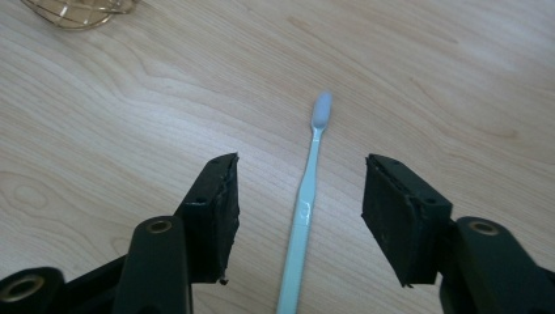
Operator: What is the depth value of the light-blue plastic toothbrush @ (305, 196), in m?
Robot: 0.21 m
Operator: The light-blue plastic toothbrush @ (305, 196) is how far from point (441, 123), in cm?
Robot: 13 cm
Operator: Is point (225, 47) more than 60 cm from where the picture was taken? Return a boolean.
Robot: false
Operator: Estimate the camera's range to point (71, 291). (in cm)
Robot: 6 cm
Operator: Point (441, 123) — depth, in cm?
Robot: 23 cm
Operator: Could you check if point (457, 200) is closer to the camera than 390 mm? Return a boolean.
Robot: true
